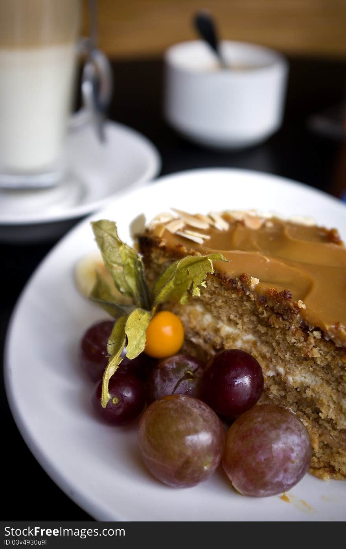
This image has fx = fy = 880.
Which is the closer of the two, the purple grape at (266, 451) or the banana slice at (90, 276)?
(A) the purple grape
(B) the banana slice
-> A
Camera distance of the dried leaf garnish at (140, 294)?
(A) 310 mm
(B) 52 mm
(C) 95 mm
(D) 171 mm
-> A
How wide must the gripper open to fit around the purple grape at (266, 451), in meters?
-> 0.026 m
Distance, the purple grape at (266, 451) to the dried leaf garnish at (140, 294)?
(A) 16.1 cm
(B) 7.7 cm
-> B
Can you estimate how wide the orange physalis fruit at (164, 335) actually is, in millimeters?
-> 16 mm
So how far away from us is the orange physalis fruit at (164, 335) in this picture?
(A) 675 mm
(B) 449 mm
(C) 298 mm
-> C
